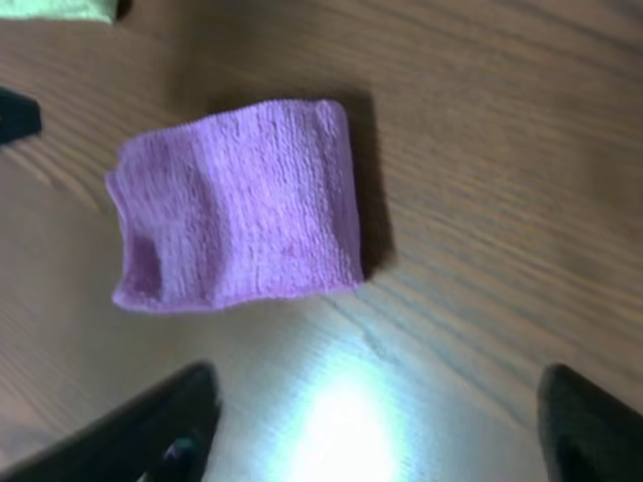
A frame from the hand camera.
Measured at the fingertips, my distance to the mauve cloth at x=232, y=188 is 18 centimeters.
